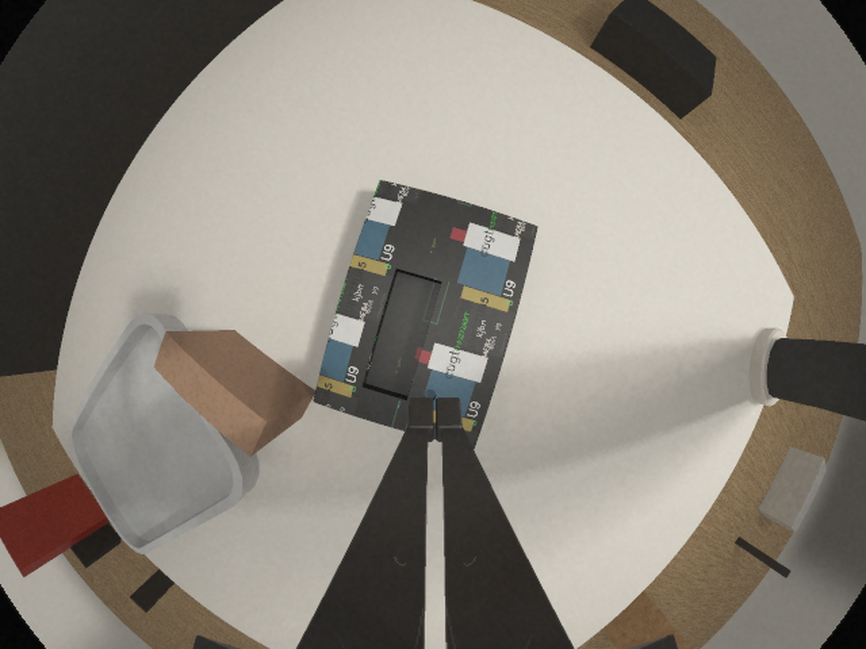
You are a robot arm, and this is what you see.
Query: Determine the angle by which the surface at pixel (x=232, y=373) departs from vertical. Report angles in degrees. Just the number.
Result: 0
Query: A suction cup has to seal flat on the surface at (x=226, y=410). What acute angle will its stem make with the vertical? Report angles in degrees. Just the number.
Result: 0
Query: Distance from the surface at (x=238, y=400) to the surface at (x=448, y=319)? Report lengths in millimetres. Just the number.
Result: 125
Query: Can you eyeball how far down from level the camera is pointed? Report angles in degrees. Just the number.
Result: 89
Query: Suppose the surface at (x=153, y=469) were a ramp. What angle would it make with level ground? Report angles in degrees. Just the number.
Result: 0
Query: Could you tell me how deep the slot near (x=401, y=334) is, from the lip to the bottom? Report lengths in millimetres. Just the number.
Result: 12
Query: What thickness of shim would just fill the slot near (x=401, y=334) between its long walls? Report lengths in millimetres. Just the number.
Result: 29
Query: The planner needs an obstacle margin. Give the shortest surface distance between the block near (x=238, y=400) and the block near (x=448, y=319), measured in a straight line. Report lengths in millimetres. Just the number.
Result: 5
